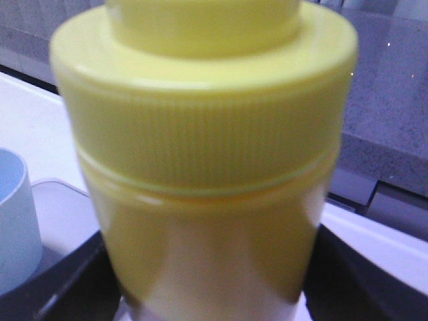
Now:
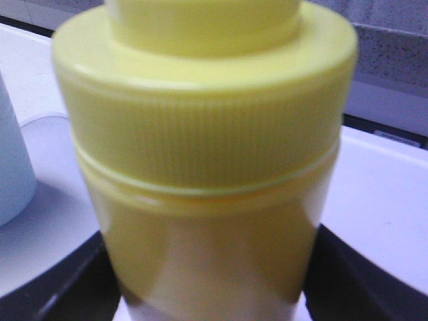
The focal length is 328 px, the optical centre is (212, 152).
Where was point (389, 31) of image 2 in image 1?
hidden
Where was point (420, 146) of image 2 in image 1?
[356, 210]
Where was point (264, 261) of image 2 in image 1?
on the gripper
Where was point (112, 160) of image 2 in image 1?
moved
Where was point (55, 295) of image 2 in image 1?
on the gripper
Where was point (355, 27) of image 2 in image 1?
hidden
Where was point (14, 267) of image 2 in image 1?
out of view
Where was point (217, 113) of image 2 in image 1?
moved
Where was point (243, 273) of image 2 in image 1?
moved
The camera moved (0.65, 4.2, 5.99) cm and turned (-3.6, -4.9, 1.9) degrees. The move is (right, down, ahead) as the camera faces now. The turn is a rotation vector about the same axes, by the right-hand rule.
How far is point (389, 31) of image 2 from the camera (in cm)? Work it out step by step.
Match in image 1: hidden, so can't triangulate
Estimated depth: about 25.3 cm
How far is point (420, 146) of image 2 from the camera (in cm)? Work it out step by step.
Match in image 1: (356, 210)
Lens distortion: small
Without the rotation = (356, 210) rotated by (3.6, 4.9, -1.9) degrees = (391, 186)
Disparity in y = 186 - 146 = 40 px
Pixels from centre = 186 - 152 = 34 px
Depth = (focal length * move down - pixels from centre * move ahead) / disparity = (328 * 4.2 - 34 * 5.99) / 40 = (1377.6 - 203.66) / 40 = 1173.94 / 40 = 29.3 cm
